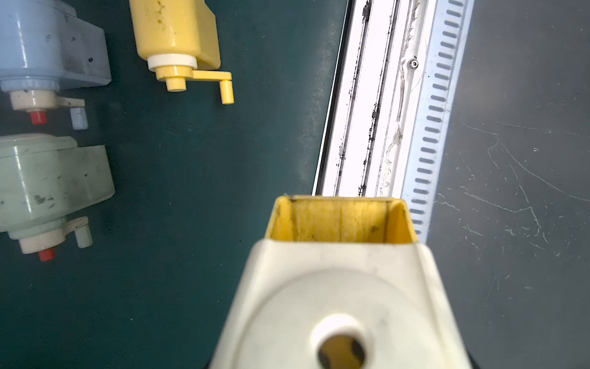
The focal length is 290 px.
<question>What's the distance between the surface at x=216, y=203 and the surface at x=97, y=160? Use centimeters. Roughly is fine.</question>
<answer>Around 11 centimeters.</answer>
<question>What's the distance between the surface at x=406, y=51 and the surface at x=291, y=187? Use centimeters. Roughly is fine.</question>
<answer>Around 18 centimeters.</answer>
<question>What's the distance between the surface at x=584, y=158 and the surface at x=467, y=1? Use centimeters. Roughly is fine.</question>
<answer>Around 22 centimeters.</answer>
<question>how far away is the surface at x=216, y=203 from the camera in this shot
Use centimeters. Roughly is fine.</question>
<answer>Around 33 centimeters.</answer>
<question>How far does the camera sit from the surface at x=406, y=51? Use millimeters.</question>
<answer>Around 289 millimeters.</answer>
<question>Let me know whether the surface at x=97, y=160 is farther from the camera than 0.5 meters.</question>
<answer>No.</answer>
